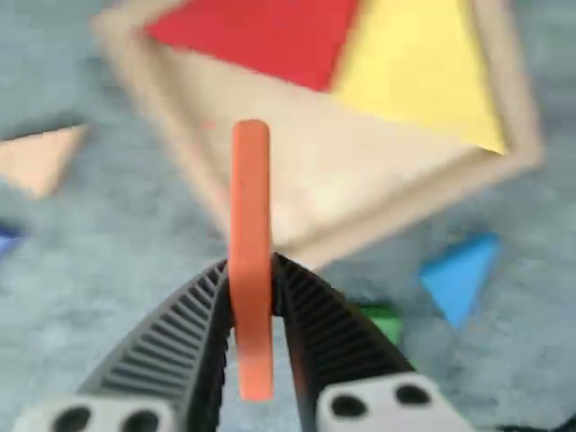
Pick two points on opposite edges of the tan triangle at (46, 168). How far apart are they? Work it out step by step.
Actual span ≈ 2.3 cm
Opposite edges: (39, 134), (51, 192)
Span in the image = sqrt((51 - 39)^2 + (192 - 134)^2) = 59 px
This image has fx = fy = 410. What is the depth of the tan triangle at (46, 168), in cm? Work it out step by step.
Depth = focal length * actual span / span in the image = 410 * 2.3 / 59 = 16.0 cm
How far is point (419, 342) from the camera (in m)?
0.201
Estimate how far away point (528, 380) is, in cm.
20.9
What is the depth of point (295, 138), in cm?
16.1
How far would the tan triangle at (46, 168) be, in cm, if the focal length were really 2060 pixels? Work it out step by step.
Depth = focal length * actual span / span in the image = 2060 * 2.3 / 59 = 80.3 cm
